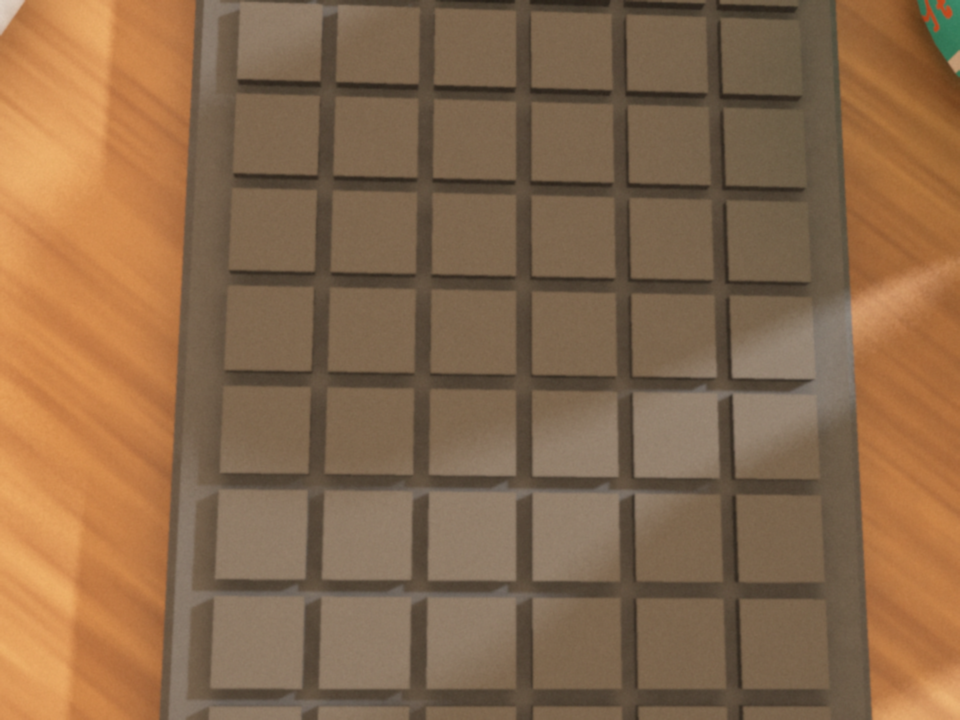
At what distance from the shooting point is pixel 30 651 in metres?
0.236

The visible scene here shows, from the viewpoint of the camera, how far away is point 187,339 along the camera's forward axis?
0.771 feet

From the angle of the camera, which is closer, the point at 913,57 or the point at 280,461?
the point at 280,461

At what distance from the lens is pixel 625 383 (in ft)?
0.783

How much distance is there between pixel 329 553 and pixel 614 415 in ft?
0.191

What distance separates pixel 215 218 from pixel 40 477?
6.0cm

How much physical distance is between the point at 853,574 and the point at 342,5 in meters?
0.147

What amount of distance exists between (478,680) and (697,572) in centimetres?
4.4

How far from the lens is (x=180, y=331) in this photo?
0.777ft

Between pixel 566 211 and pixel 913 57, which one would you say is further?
pixel 913 57

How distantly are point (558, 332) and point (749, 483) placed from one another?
0.046 m

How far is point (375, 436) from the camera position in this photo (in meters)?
0.231

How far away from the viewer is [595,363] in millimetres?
236

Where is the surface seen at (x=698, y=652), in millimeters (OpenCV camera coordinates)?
(40, 53, 227)

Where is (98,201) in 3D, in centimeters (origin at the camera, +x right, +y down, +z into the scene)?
(-7.7, -3.2, 25.3)

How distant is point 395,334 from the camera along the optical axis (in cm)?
23.5

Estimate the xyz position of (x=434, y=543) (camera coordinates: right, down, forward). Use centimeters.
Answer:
(-0.8, 3.3, 22.8)

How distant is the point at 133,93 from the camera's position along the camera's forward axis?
0.258 meters

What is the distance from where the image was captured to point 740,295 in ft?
0.799

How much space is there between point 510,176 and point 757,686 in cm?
10.5
